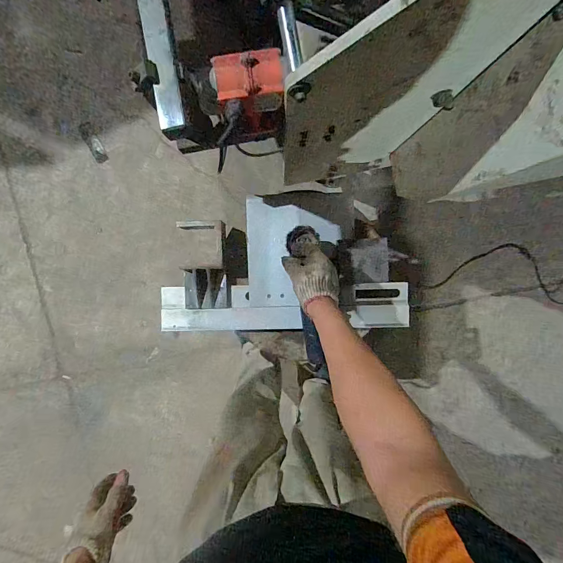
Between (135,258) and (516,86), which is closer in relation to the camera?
(516,86)

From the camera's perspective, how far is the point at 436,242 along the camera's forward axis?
1203mm

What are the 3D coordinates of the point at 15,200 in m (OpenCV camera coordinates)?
(-0.991, -0.301, 1.250)

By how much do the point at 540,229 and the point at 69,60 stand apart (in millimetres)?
1761

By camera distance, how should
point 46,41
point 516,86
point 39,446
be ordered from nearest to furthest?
point 516,86, point 46,41, point 39,446

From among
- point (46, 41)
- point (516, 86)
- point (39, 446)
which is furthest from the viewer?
point (39, 446)

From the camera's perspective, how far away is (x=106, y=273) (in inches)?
51.11

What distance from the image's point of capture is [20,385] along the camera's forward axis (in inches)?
52.97

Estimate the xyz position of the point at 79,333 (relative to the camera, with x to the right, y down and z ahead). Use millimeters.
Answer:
(-793, 205, 1313)

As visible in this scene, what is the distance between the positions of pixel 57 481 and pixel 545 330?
6.540ft

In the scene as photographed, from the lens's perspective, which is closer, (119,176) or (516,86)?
(516,86)

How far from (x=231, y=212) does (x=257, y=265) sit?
1.888ft

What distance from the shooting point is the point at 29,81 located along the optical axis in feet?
3.952

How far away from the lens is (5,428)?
4.512 feet

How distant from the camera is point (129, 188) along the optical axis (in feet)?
4.110

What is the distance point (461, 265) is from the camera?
1207 millimetres

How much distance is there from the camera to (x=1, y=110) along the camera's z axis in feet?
3.976

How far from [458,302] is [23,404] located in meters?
1.753

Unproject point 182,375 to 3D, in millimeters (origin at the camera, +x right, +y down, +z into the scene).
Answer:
(-387, 370, 1315)

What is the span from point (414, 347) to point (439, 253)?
1.196 ft

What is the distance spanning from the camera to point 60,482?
4.369 ft

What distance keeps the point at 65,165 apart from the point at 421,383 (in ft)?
5.108

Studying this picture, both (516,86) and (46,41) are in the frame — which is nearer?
(516,86)
